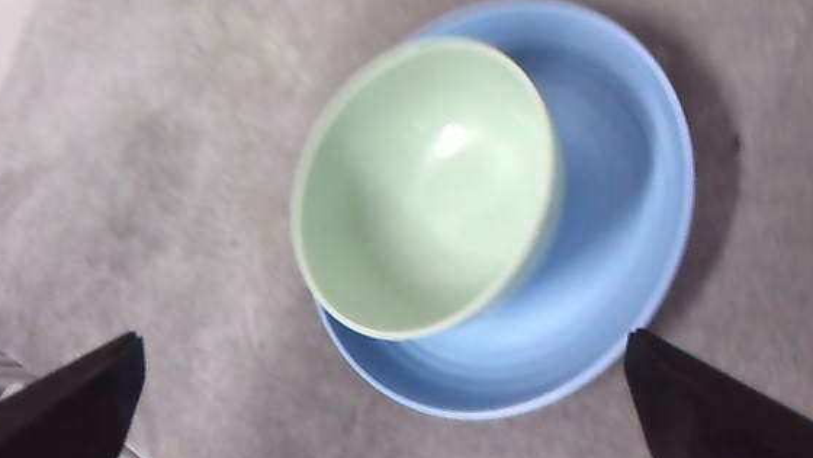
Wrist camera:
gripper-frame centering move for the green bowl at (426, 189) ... 0.021 metres right, then 0.050 metres down
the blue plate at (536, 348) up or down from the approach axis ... down
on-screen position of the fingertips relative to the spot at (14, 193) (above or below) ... below
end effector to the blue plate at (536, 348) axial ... 0.139 metres
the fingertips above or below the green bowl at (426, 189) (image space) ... below
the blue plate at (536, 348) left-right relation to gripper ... right
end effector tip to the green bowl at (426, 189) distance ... 0.225 metres
